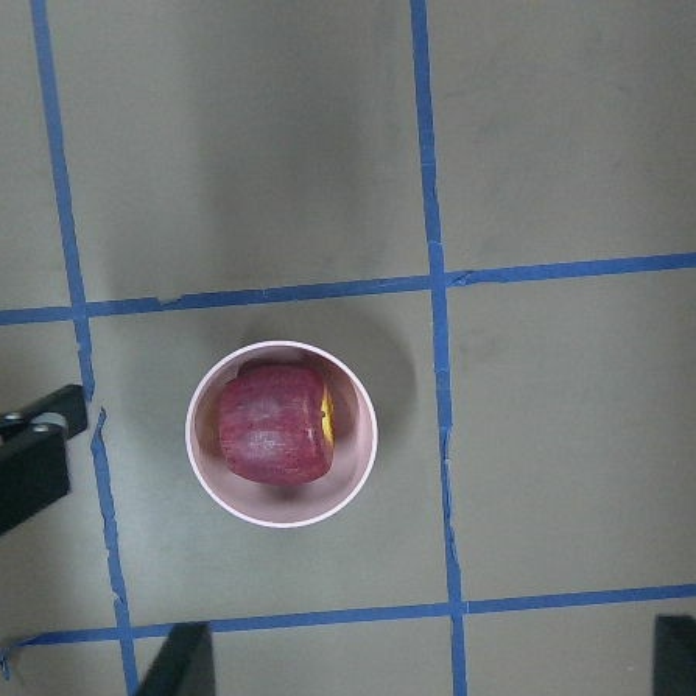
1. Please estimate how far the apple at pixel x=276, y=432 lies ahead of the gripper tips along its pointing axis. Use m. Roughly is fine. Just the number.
0.28
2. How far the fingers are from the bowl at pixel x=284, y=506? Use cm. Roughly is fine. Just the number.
32
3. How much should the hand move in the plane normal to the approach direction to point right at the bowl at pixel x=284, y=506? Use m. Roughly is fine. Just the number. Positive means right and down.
-0.07, 0.06
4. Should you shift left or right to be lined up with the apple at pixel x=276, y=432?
left
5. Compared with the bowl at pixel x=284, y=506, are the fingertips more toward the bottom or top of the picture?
bottom
